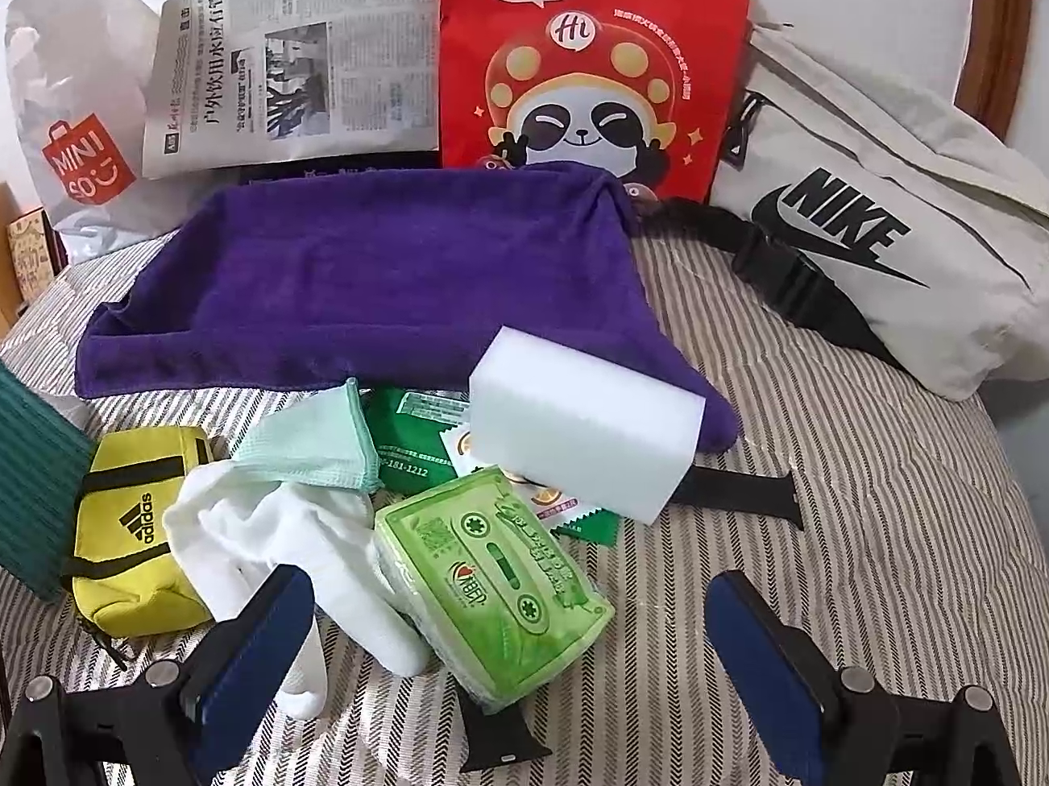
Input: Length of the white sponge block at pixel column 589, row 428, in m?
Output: Estimated 0.080 m.
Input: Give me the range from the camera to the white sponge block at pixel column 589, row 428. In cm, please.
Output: Approximately 16.6 cm.
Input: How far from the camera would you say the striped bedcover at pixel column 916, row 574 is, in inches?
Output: Around 7.1 in.
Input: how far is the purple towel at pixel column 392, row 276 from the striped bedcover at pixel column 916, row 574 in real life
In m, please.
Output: Estimated: 0.356 m.
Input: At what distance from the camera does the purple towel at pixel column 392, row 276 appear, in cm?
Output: 30.7 cm.
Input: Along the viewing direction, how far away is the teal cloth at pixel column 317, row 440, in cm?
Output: Close to 20.0 cm.
